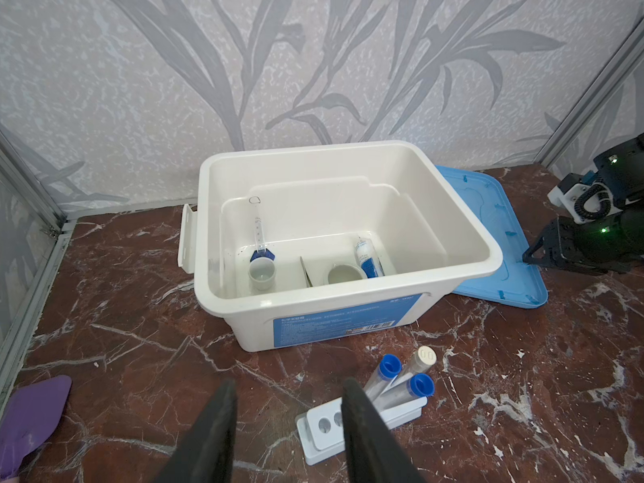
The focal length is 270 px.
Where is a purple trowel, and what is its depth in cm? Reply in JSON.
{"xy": [37, 401], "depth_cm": 33.5}
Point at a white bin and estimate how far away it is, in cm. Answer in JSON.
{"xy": [324, 195], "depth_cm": 46.1}
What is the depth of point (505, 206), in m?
0.58
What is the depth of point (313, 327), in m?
0.34
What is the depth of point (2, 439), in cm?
29.9
